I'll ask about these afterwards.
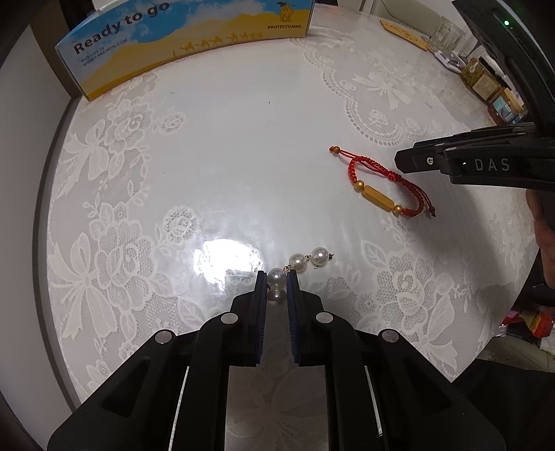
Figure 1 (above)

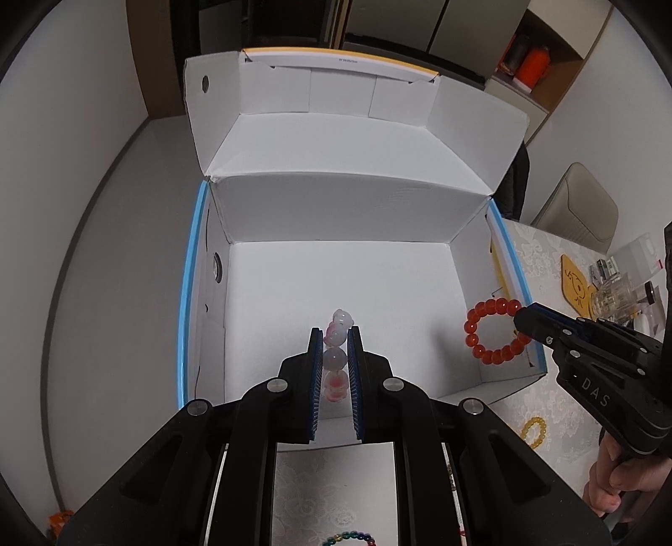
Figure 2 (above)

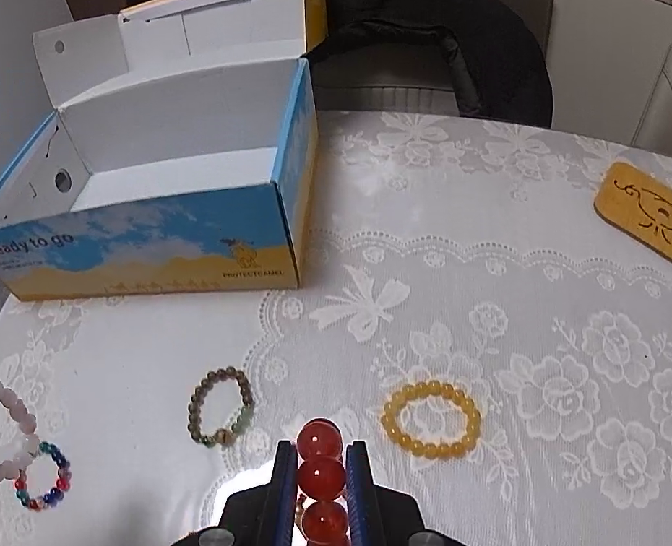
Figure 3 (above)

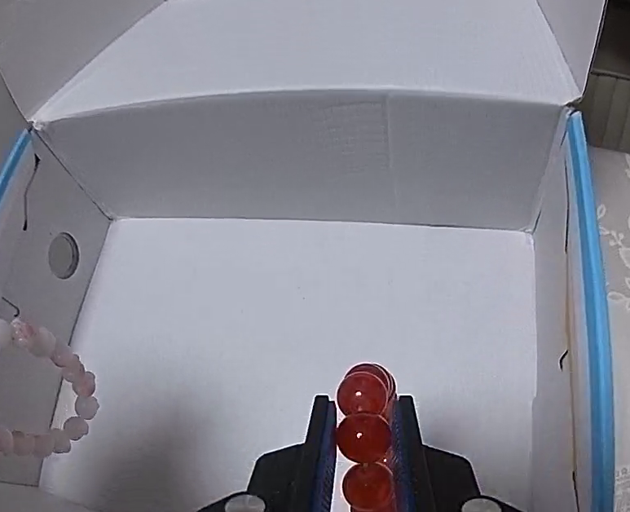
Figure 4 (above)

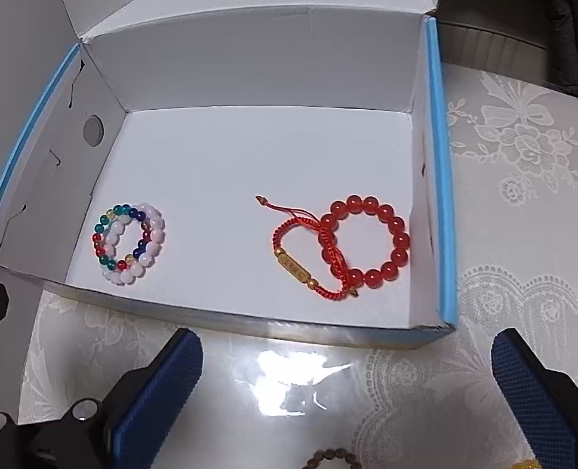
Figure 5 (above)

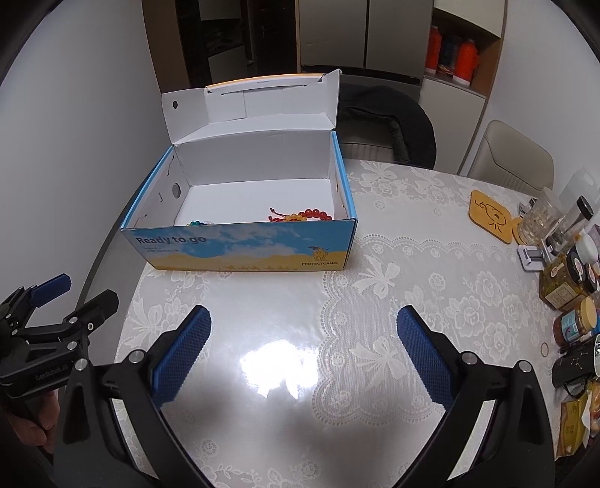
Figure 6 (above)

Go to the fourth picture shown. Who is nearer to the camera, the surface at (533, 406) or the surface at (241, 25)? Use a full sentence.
In the depth comparison of the surface at (533, 406) and the surface at (241, 25), the closer one is the surface at (533, 406).
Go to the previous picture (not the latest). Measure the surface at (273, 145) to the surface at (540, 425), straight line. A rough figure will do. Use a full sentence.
Between the surface at (273, 145) and the surface at (540, 425), the distance is 0.31m.
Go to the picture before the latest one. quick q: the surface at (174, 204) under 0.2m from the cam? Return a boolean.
False
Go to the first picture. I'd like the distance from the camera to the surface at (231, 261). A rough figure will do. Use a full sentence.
The surface at (231, 261) is at a depth of 0.14m.
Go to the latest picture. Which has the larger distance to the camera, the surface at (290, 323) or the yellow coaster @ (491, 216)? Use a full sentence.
Between the surface at (290, 323) and the yellow coaster @ (491, 216), the one lying at greater depth is the yellow coaster @ (491, 216).
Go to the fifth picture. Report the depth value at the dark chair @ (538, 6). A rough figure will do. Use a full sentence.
The photo places the dark chair @ (538, 6) at a depth of 0.31m.
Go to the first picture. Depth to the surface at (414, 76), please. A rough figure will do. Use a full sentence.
The surface at (414, 76) is at a depth of 0.23m.
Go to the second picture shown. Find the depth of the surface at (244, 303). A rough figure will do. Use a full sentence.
The surface at (244, 303) lies at roughly 0.29m from the camera.
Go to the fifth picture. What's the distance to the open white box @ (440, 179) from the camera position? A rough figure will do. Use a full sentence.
The open white box @ (440, 179) has a depth from the camera of 0.18m.
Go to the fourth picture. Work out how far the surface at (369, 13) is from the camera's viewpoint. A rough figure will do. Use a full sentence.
The surface at (369, 13) sits 0.31m from the camera.
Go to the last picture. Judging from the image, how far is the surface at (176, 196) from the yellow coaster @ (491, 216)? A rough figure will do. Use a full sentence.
The vector from the surface at (176, 196) to the yellow coaster @ (491, 216) has a length of 0.72m.
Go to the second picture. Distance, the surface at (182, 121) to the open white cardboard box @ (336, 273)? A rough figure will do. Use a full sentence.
The straight-line distance between the surface at (182, 121) and the open white cardboard box @ (336, 273) is 2.06m.
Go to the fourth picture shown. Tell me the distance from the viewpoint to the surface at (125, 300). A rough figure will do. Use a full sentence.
The depth of the surface at (125, 300) is 0.35m.
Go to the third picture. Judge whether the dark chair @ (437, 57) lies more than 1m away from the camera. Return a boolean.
False
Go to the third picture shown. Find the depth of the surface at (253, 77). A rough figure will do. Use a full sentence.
Looking through the camera, the surface at (253, 77) is about 0.46m away.
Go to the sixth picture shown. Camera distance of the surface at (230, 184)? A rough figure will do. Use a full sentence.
By my estimate, the surface at (230, 184) is 0.48m from the camera.
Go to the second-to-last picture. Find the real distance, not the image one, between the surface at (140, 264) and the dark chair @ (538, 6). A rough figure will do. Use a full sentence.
The dark chair @ (538, 6) lies at a distance from the surface at (140, 264) of about 0.53m.
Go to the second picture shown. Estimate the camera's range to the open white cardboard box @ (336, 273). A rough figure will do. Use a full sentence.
The distance from the camera to the open white cardboard box @ (336, 273) comes out to 0.32m.
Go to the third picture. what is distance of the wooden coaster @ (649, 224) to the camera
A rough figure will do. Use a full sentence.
The range from the camera to the wooden coaster @ (649, 224) is 0.41m.
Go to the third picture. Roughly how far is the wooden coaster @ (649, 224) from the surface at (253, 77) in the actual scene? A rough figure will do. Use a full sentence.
The estimated distance from the surface at (253, 77) to the wooden coaster @ (649, 224) is 0.47m.
